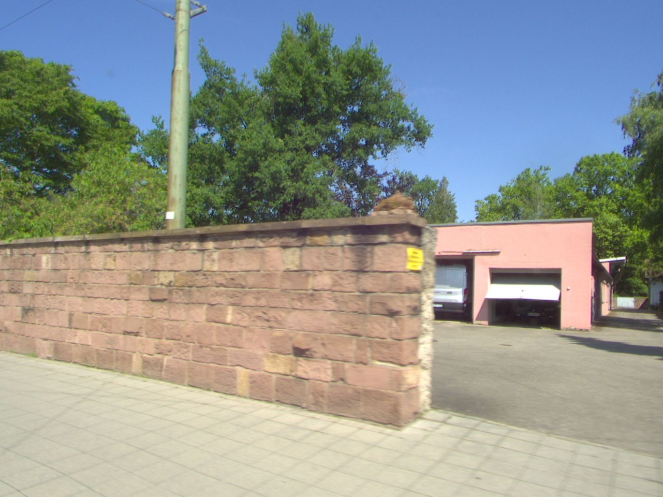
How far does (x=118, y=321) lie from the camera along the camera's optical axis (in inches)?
271

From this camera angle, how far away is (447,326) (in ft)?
61.6

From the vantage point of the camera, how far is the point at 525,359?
9.84 m

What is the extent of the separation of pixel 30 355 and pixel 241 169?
1717 centimetres

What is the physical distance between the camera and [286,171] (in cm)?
2528

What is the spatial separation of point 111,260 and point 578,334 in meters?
15.7

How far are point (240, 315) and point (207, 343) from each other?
0.65 m

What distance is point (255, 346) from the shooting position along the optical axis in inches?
213

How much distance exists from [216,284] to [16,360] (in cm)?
437

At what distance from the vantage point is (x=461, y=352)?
10.9 metres

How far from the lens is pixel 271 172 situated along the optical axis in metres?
23.4

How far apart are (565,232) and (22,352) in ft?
56.7

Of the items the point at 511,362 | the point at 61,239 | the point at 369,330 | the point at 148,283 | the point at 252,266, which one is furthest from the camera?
the point at 511,362

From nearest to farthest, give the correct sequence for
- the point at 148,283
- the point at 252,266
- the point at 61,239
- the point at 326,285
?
the point at 326,285
the point at 252,266
the point at 148,283
the point at 61,239

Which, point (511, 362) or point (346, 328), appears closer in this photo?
point (346, 328)

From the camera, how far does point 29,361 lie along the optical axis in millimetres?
7707

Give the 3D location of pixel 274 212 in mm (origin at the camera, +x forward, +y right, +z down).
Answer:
(26763, -3138, -1901)

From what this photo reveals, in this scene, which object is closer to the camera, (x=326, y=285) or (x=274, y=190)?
(x=326, y=285)

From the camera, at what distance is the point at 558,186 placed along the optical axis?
2910 inches

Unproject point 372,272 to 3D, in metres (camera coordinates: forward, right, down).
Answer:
(4.67, 0.41, 0.23)

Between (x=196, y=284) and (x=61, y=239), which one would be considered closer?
(x=196, y=284)

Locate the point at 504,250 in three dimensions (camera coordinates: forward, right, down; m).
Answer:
(19.02, 7.00, 0.06)

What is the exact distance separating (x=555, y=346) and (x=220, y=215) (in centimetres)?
1865
